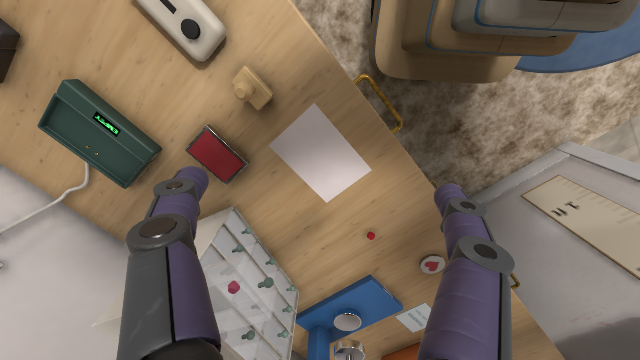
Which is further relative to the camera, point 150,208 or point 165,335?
point 150,208

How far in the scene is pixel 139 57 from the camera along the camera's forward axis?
0.338 m

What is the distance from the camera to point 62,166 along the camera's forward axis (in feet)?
1.397

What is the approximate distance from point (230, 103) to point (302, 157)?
5.57 inches

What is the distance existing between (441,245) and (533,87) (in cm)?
103.6

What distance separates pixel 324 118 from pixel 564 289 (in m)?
1.018

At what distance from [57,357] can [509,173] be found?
1.660m

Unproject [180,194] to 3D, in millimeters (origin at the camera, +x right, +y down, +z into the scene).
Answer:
(-63, 7, 104)

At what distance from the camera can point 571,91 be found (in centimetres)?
102.2

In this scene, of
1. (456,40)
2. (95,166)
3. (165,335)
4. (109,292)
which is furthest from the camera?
(456,40)

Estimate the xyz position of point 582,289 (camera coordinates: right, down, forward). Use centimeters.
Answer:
(84.5, 35.2, 74.5)

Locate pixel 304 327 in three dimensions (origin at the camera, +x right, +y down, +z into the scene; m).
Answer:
(-0.039, 0.376, 0.589)

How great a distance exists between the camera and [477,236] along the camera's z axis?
9.0 centimetres

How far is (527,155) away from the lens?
1161mm

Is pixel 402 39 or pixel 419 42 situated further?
pixel 402 39

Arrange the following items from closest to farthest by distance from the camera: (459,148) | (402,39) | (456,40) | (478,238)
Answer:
(478,238) < (456,40) < (402,39) < (459,148)

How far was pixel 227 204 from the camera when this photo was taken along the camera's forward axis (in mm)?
449

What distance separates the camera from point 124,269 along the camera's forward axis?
482 millimetres

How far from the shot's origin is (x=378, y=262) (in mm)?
502

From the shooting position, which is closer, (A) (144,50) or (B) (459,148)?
(A) (144,50)

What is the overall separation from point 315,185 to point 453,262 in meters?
0.346

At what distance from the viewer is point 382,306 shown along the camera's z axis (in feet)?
1.773

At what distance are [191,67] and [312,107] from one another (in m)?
0.187
